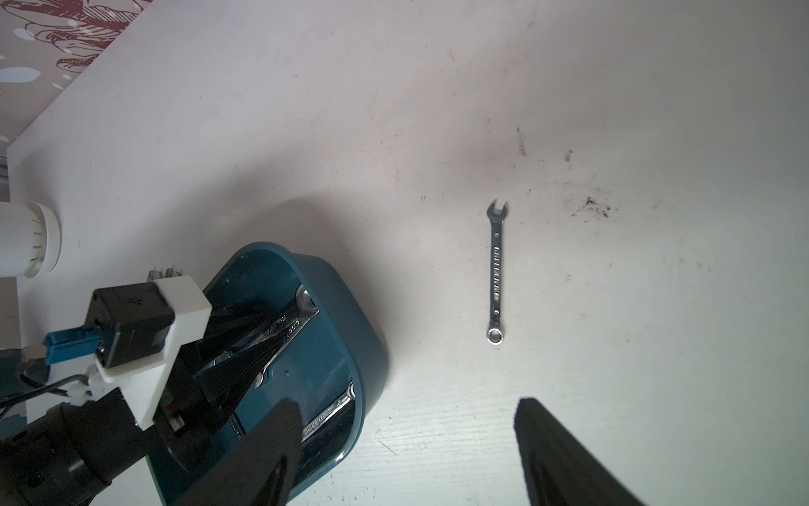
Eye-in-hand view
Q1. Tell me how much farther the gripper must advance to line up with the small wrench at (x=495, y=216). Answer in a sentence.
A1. Looking down the gripper's axis, the fingertips are behind the small wrench at (x=495, y=216) by 0.142 m.

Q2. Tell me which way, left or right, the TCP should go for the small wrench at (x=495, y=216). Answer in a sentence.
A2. Relative to my fingers, the small wrench at (x=495, y=216) is on my right.

